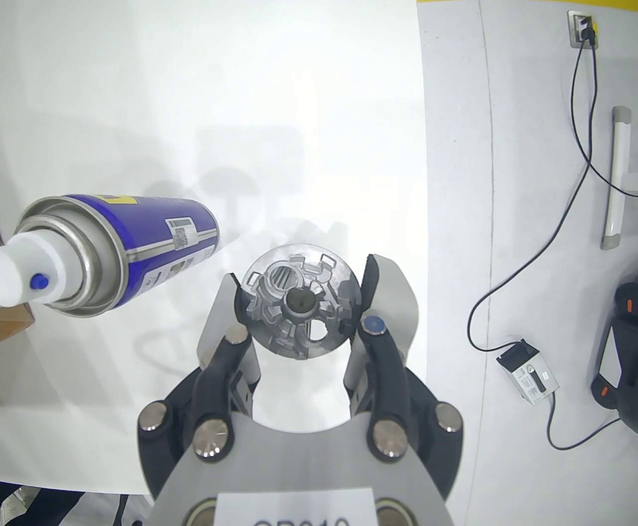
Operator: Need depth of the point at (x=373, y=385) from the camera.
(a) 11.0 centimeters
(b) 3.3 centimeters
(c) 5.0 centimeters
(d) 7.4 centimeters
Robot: d
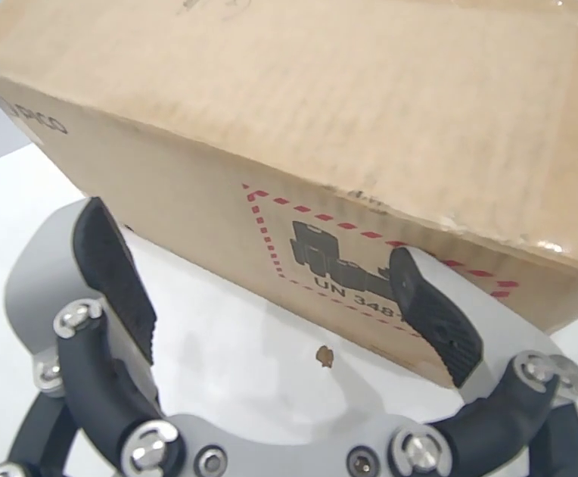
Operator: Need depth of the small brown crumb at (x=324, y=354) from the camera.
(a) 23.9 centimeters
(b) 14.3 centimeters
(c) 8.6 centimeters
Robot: a
